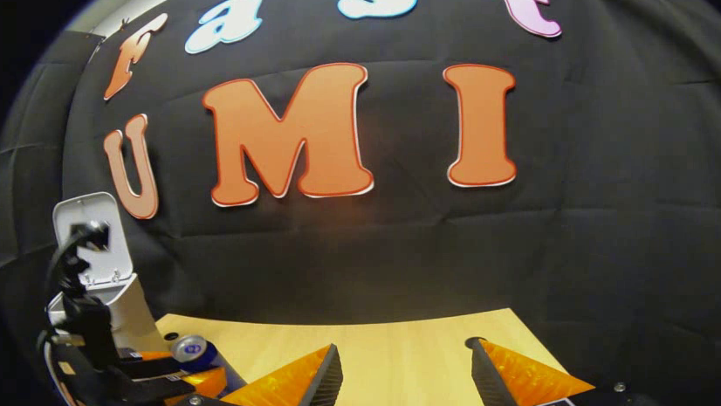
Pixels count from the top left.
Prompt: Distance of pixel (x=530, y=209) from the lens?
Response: approximately 56.2 cm

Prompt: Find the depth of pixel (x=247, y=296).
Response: approximately 64.7 cm

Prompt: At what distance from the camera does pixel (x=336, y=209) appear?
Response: approximately 58.1 cm

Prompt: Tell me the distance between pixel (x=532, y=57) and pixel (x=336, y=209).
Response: approximately 62.2 cm

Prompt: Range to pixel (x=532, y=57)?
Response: approximately 50.1 cm

